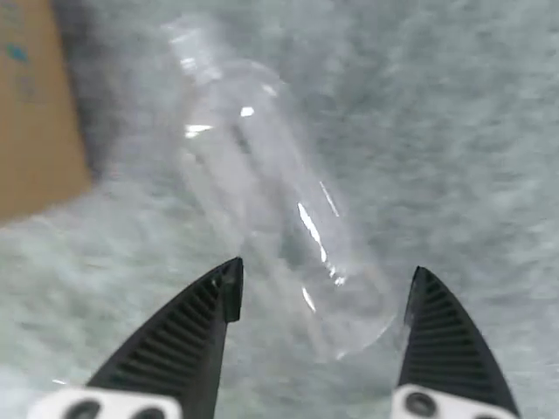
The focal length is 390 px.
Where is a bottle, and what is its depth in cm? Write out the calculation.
Position in the image: (257, 179)
Edge pixels: (178, 20), (348, 351)
Size in the image = sqrt((348 - 178)^2 + (351 - 20)^2) = 372 px
Physical size: about 14.1 cm
Distance = focal length * physical size / size in the image = 390 * 14.1 / 372 = 14.8 cm
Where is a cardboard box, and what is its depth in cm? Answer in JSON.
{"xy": [44, 169], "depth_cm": 11.5}
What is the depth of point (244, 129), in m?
0.141
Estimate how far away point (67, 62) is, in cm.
13.7
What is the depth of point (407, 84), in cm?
13.7
